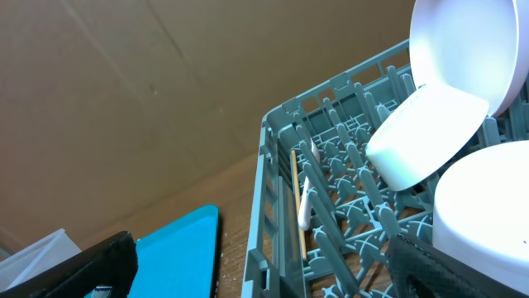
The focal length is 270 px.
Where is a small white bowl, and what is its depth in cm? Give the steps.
Location: (431, 127)
Endpoints: (381, 176), (464, 92)
Span in the image = √((464 - 381)² + (176 - 92)²) = 118 px
True span ≈ 10.8 cm
Distance from the camera = focal length × true span / span in the image = 270 × 10.8 / 118 = 24.7 cm
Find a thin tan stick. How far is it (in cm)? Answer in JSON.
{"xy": [293, 157], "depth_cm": 46.5}
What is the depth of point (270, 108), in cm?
60.8
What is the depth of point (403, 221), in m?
0.254
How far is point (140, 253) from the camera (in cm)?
52.8
